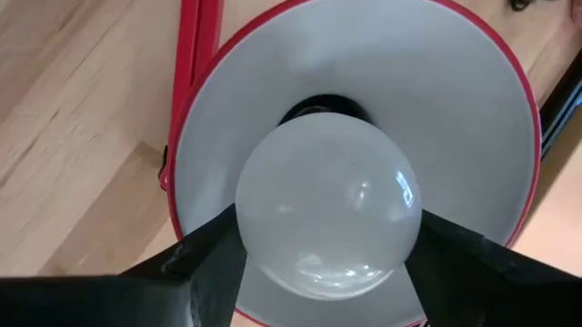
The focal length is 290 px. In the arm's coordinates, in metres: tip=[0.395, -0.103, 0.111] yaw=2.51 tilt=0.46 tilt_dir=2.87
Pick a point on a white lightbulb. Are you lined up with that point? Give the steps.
White lightbulb: at (328, 209)
Going straight down, the gripper lands at: (324, 214)
Offset right in the picture ≈ -0.013 m
Offset up in the picture ≈ 0.013 m
Picture right, in the arm's axes = (cos(yaw), sin(yaw)) = (cos(2.51), sin(2.51)) = (-0.807, 0.590)
Picture up, in the arm's axes = (-sin(yaw), cos(yaw)) = (-0.590, -0.807)
Move = offset right · picture right + offset up · picture up = -0.013 · (-0.807, 0.590) + 0.013 · (-0.590, -0.807) = (0.003, -0.018) m
Goal = tip + move = (0.395, -0.103) + (0.003, -0.018) = (0.398, -0.121) m
Length of the move = √(0.003² + (-0.018)²) = 0.018 m
Lined up (within 0.02 m)? 0.018 < 0.02, so yes
